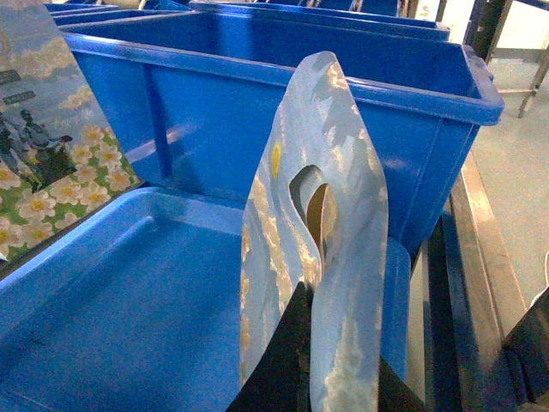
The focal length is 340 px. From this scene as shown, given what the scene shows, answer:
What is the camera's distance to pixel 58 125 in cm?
25.6

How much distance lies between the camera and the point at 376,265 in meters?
0.065

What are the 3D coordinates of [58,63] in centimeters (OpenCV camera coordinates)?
(-16.7, -11.2, 25.4)

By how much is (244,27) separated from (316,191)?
658 millimetres

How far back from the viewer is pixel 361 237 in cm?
6.7

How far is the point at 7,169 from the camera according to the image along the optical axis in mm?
229

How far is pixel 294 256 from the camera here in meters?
0.103

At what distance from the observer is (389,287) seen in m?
0.306

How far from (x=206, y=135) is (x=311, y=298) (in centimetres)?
31.1

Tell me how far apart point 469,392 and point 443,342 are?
65 mm

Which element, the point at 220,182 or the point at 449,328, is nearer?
the point at 449,328

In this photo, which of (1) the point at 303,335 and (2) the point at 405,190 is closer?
(1) the point at 303,335

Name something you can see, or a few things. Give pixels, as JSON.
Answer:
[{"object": "cut-out handle", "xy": [334, 214]}]

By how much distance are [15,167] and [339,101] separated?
248 millimetres

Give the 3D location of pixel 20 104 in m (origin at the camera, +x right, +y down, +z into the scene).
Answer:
(-0.180, -0.075, 0.234)

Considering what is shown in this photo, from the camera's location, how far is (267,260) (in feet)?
0.429

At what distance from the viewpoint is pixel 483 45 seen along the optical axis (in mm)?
673

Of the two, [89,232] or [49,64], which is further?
[89,232]
